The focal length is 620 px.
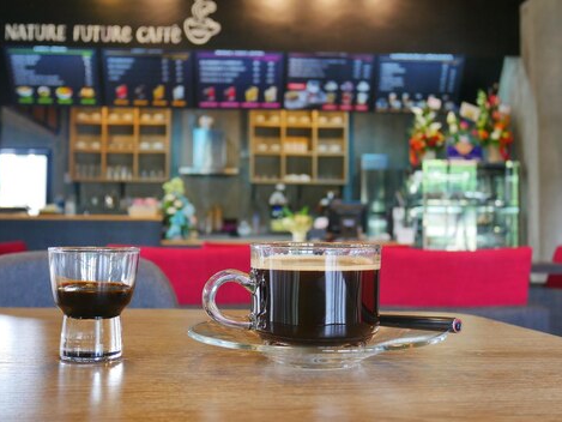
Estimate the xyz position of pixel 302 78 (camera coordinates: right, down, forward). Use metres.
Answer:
(0.23, -1.41, 6.63)

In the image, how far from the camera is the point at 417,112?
20.2 feet

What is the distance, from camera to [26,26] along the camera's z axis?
587 cm

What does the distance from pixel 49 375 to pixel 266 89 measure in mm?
6373

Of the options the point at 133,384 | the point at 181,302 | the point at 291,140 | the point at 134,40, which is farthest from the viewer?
the point at 291,140

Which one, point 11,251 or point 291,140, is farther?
point 291,140

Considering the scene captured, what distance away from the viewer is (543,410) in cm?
47

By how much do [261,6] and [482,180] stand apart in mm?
2777

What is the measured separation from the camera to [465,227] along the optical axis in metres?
5.99

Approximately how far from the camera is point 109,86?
6676mm

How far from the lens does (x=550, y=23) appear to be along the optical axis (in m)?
5.86

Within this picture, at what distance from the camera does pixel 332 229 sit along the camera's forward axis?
690cm

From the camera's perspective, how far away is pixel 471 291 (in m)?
2.59

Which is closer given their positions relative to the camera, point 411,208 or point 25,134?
point 411,208

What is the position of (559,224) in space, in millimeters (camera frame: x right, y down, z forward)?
(2547, 126, 5722)

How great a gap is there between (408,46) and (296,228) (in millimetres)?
2095

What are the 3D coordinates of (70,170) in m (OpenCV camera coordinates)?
(-2.86, -0.54, 8.41)

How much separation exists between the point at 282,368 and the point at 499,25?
631 centimetres

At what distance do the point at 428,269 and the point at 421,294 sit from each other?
11 centimetres

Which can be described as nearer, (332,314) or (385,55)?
(332,314)

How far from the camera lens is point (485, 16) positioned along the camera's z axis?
616cm

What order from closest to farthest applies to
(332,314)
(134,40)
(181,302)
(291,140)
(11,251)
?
1. (332,314)
2. (181,302)
3. (11,251)
4. (134,40)
5. (291,140)

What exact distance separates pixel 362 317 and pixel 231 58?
6195mm
